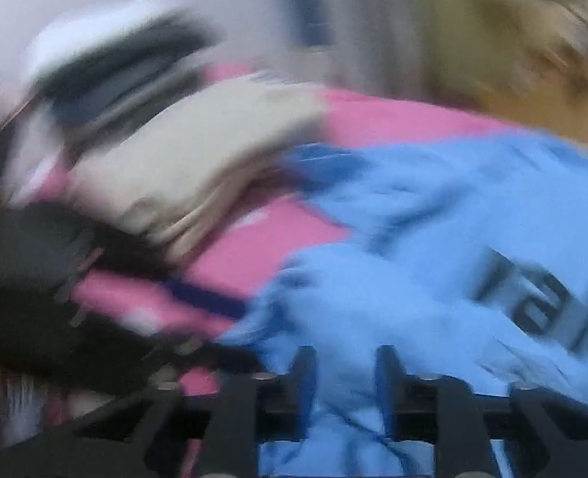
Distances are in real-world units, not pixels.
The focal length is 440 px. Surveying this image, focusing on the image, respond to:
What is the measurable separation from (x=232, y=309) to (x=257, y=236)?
69 mm

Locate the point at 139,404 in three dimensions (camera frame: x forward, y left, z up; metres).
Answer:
(0.081, 0.032, -0.033)

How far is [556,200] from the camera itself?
0.807 feet

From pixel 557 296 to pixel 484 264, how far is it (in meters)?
0.045

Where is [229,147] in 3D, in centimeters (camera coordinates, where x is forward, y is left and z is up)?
(31.0, 4.7, 6.5)

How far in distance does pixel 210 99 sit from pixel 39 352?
0.838ft

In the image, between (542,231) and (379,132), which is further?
(379,132)

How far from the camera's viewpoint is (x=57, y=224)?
0.662 feet

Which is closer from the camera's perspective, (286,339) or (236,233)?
(286,339)

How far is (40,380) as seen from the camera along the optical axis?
157 millimetres

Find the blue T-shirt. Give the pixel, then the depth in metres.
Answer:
(558, 231), 0.225 metres

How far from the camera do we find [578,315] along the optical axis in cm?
18.0

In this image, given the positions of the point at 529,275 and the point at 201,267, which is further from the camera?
the point at 201,267

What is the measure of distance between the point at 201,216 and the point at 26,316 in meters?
0.155

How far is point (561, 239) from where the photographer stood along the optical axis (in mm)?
220

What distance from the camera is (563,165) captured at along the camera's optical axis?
0.887 ft

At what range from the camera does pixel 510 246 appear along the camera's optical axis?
0.742 feet

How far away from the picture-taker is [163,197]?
0.289 metres
